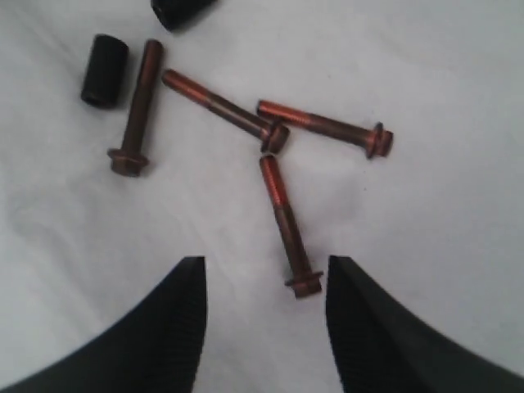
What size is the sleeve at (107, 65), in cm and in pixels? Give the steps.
Actual size ≈ 3.3 cm
Opposite edges: (97, 107), (114, 37)
Apparent size = √((114 − 97)² + (107 − 37)²) = 72 px
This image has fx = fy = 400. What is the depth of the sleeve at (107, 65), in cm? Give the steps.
Distance = focal length × actual size ÷ apparent size = 400 × 3.3 ÷ 72 = 18.3 cm
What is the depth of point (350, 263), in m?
0.110
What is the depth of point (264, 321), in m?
0.185
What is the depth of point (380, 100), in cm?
20.9
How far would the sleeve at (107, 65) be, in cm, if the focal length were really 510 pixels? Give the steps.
Distance = focal length × actual size ÷ apparent size = 510 × 3.3 ÷ 72 = 23.4 cm
